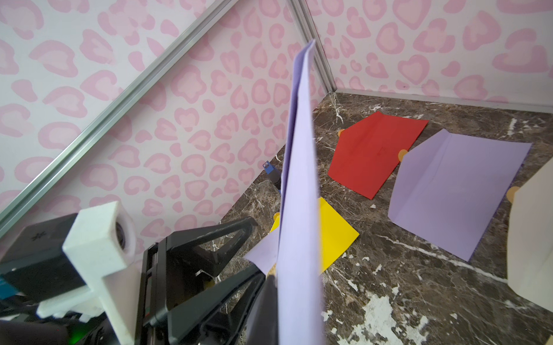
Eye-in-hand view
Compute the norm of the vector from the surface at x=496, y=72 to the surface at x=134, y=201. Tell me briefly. Just about 0.882m.
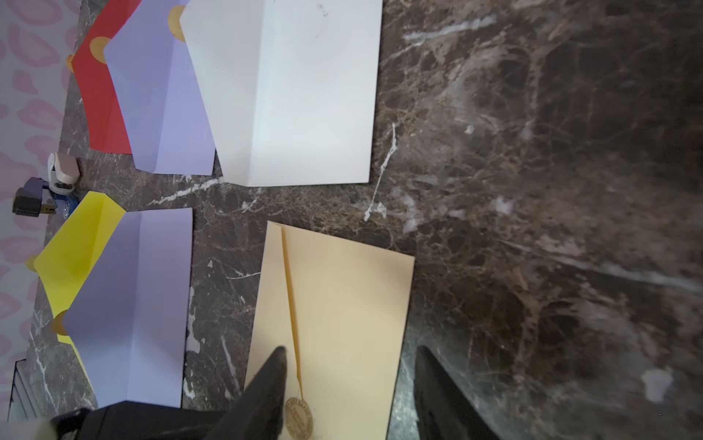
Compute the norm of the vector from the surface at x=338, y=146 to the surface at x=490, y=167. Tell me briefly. Just about 0.088m.
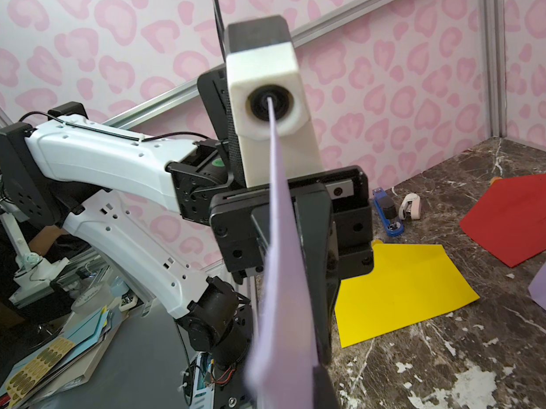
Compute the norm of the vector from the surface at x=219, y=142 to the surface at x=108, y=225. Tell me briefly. Just about 0.243m.
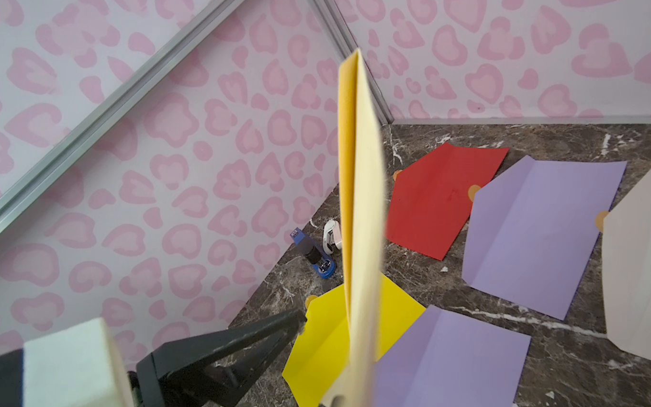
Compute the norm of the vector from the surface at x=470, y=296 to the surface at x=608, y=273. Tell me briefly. Just about 0.147m.
